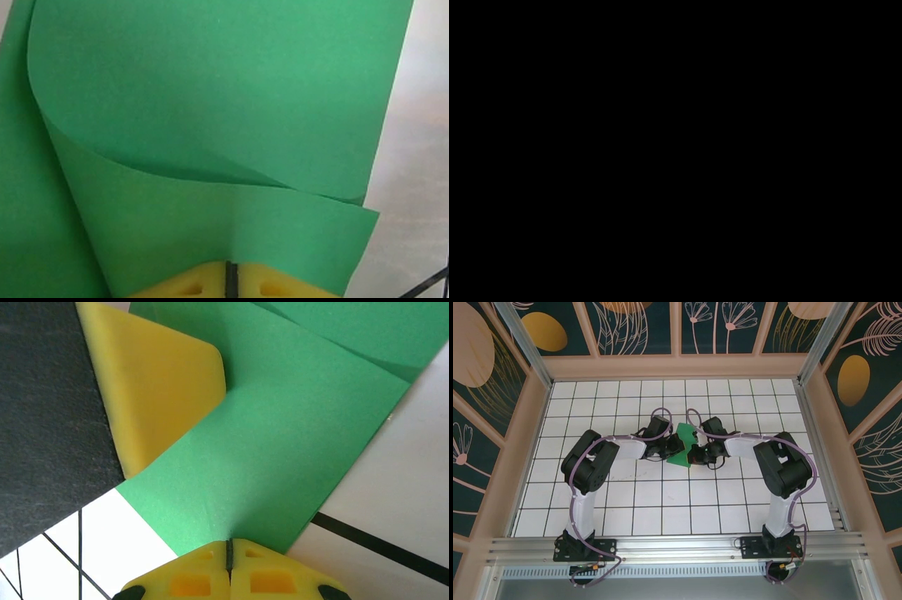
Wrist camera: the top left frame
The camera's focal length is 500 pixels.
Operator: What is the forward (approach-axis) distance from the jaw tips to the sheet at pixel (240, 29)? Reply in plain English.
Robot: Looks like 1.9 cm.
Operator: What is the two-direction offset between the gripper axis and the sheet at pixel (240, 29)? Reply in plain English.
Robot: Correction is 0.1 cm to the right and 4.5 cm up.
